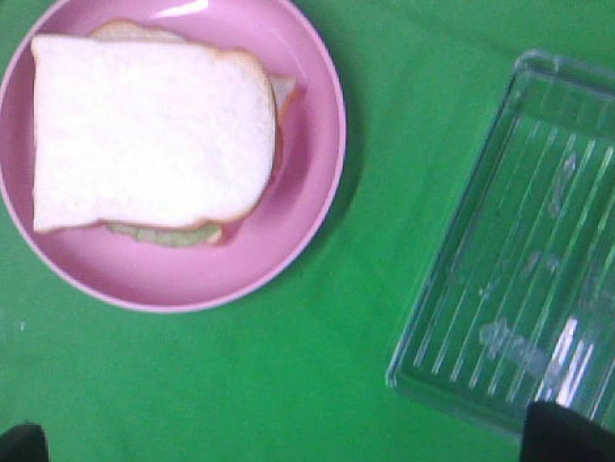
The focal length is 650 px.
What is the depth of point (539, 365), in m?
0.375
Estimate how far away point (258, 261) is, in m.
0.381
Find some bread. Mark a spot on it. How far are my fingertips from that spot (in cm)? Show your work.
Where the fingertips would meet: pixel (273, 460), depth ≈ 12.0 cm
Bread: pixel (155, 131), depth ≈ 34.6 cm
Ahead = object depth - fingertip depth = 34.6 - 12.0 = 22.6 cm
Right of the fingertips ≈ -6.2 cm
Down from the fingertips ≈ -11.5 cm
Straight-line distance = √(ahead² + right² + down²) = √(22.6² + (-6.2)² + (-11.5)²) = 26.1 cm
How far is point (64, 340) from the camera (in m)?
0.412
